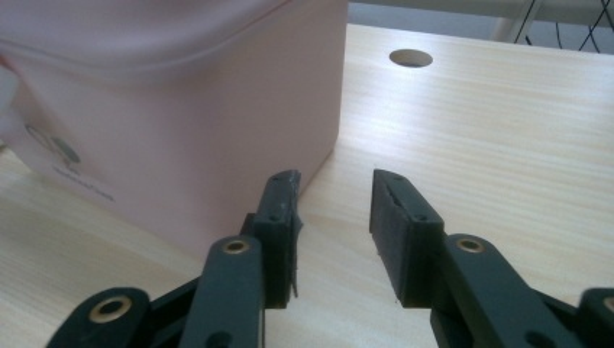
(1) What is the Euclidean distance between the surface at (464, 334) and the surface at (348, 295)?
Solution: 112 millimetres
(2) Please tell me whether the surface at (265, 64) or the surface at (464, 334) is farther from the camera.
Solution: The surface at (265, 64)
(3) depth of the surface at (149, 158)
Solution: 127 millimetres
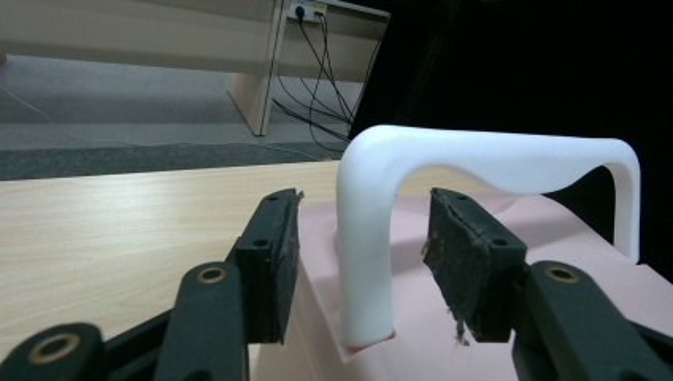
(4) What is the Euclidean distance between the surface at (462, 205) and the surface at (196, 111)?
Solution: 1931 millimetres
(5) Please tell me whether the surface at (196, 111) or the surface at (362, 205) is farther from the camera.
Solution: The surface at (196, 111)
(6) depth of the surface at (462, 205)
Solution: 93 millimetres
